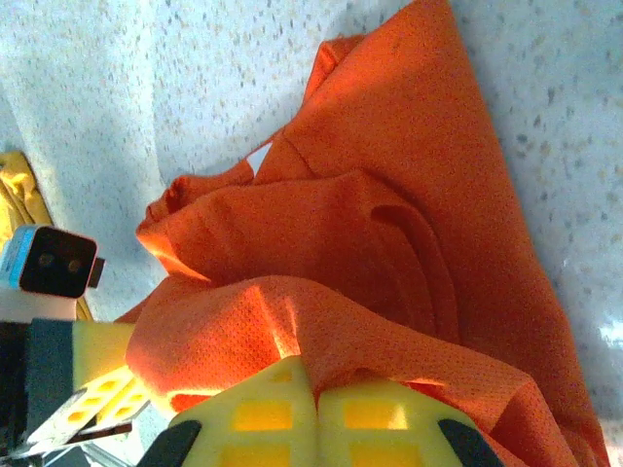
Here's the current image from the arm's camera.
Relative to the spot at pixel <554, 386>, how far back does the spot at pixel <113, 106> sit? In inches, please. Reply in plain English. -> Behind the spot at pixel <554, 386>, at a greater camera distance, sits the spot at pixel <113, 106>, by 5.2 inches.
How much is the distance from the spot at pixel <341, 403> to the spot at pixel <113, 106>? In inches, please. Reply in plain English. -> The distance from the spot at pixel <341, 403> to the spot at pixel <113, 106> is 11.1 inches.
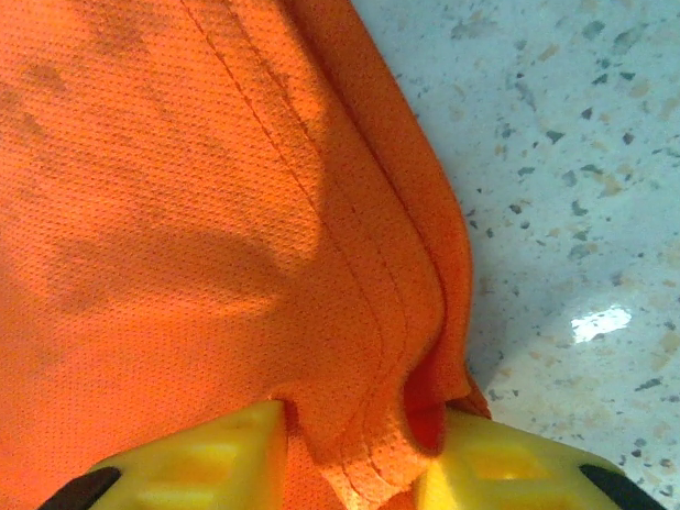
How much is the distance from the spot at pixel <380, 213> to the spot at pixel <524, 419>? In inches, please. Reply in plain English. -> The distance from the spot at pixel <380, 213> to the spot at pixel <524, 419> is 2.1 inches.
